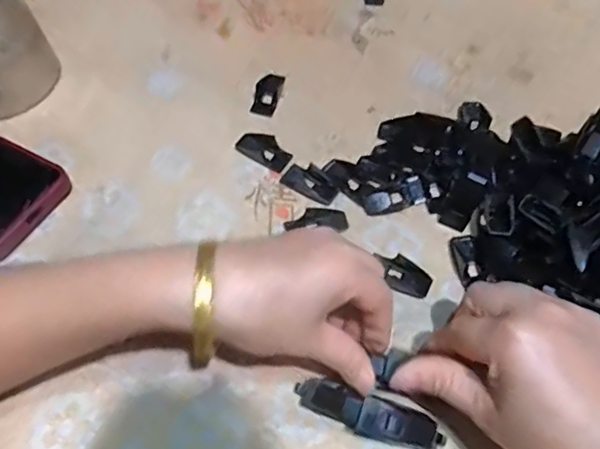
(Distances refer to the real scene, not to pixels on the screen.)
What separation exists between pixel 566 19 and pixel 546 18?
0.056 feet

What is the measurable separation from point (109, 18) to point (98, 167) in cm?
17.1

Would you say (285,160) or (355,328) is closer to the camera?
(355,328)

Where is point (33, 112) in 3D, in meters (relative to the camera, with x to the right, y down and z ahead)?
(-0.207, -0.088, 0.416)

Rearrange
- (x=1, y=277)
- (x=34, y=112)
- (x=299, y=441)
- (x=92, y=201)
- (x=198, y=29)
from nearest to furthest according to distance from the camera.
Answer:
(x=1, y=277), (x=299, y=441), (x=92, y=201), (x=34, y=112), (x=198, y=29)

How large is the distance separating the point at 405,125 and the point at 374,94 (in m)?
0.05

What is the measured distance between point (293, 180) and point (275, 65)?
0.12 meters

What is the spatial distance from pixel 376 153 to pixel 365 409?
18.6cm

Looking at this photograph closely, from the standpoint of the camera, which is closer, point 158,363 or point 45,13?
point 158,363

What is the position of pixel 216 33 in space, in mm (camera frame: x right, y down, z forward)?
(-75, -171, 466)

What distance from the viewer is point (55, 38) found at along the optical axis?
452 millimetres

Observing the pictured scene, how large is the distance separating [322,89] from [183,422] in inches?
10.47

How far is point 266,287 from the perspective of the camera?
0.24 meters

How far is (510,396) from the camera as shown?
0.743 ft

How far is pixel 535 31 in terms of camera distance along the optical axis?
0.45m

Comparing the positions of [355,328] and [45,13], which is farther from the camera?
[45,13]

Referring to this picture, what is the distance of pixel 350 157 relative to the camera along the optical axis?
38.1cm

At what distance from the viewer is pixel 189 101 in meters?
0.42

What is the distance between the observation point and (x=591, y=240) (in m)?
0.31

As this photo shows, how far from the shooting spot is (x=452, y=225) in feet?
1.15

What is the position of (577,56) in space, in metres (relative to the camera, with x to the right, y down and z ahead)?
(0.236, -0.143, 0.426)

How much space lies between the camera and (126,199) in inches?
14.62

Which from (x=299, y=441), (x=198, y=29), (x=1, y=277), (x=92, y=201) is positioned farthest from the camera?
(x=198, y=29)
